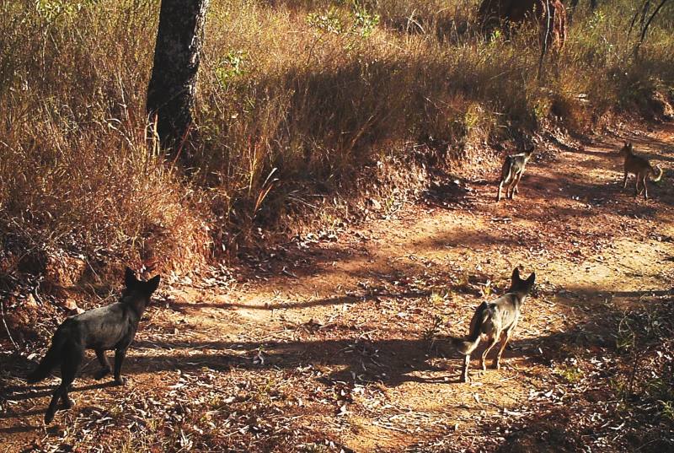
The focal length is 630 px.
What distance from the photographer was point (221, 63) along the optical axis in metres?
8.02

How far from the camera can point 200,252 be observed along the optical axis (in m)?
6.45

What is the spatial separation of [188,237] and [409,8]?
30.4 feet

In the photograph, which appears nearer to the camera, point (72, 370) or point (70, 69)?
point (72, 370)

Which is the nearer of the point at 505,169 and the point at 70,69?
the point at 70,69

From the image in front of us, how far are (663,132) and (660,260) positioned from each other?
6718 millimetres

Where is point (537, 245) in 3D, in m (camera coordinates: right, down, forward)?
(2.61, 0.24, 8.20)

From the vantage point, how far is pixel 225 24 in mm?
9234

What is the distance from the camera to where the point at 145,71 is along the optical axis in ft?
24.0

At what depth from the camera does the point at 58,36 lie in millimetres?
7125

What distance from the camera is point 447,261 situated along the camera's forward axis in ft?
24.4

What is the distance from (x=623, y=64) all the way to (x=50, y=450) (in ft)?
46.1

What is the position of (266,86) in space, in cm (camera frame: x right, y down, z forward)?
(-91, -181, 813)

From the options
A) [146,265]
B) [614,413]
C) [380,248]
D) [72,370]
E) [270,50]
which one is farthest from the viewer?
[270,50]

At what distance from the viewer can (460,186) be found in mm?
9453

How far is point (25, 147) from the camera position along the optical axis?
557cm

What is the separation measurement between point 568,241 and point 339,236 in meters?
3.17

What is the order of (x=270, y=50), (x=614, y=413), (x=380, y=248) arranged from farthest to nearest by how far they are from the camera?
1. (x=270, y=50)
2. (x=380, y=248)
3. (x=614, y=413)

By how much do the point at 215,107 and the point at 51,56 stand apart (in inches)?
72.2

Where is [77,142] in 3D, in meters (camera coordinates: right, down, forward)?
(-2.40, -0.78, 5.82)

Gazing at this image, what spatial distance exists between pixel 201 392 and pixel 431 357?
210cm

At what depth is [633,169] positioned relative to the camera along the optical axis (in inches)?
392

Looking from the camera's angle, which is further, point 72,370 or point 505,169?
point 505,169
